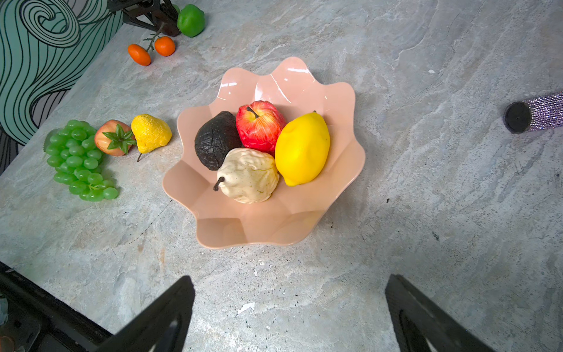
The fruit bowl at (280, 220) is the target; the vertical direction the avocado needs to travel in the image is down.
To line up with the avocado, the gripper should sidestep left.
